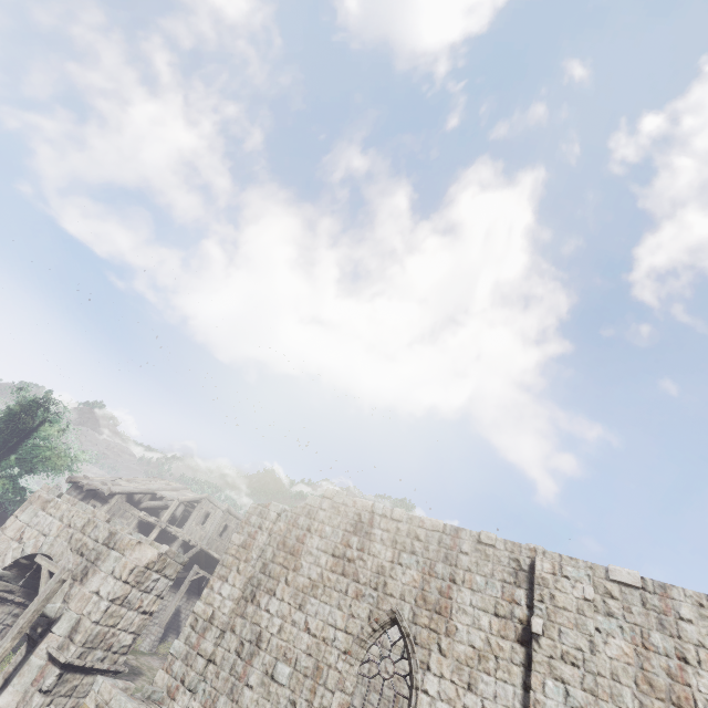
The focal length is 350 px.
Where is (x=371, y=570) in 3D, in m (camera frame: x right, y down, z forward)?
(0.53, 6.71, 10.98)

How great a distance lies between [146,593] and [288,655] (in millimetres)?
6981

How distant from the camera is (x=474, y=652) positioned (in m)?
8.90

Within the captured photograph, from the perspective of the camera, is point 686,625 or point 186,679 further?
point 186,679

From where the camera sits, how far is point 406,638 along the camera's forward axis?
31.2 feet

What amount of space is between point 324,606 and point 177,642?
4656mm

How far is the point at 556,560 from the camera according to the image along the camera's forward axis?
9.81 m

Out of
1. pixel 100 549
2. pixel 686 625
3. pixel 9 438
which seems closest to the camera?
pixel 686 625

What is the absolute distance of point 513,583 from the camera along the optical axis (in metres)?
9.66

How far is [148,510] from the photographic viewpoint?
2828cm

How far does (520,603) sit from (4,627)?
19.6m

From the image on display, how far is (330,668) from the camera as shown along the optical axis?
377 inches

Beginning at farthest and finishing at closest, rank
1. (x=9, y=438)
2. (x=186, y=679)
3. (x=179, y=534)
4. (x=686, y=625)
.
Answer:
(x=9, y=438) > (x=179, y=534) > (x=186, y=679) > (x=686, y=625)

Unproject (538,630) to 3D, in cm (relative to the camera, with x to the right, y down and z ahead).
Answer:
(445, 667, 855)

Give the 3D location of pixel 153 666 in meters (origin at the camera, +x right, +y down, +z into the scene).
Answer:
(-10.57, 16.46, 18.64)

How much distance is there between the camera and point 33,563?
47.1ft

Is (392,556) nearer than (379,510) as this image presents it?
Yes

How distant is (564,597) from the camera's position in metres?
8.95

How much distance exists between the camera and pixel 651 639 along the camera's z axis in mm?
8156

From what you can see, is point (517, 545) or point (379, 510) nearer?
point (517, 545)

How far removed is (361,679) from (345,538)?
10.3 meters

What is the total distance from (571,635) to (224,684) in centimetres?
935

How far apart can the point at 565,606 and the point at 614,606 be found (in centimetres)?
117
